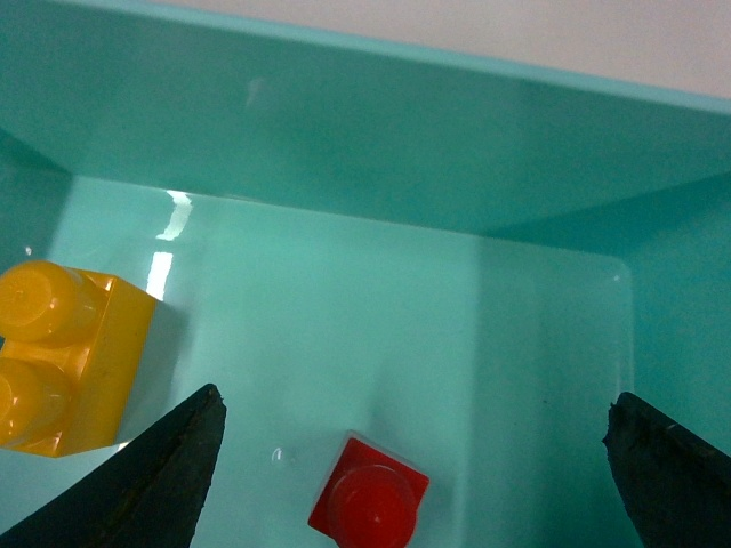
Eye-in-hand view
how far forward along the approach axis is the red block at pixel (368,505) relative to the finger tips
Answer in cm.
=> 0.6 cm ahead.
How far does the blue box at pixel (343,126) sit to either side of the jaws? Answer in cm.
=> Roughly 1.9 cm left.
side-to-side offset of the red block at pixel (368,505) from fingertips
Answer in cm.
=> Probably 1.0 cm left.
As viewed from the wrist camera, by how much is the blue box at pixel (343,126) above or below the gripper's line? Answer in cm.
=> Offset is 4.2 cm up.
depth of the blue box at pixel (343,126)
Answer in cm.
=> Approximately 14.2 cm.
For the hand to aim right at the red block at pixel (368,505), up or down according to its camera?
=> Should be down.
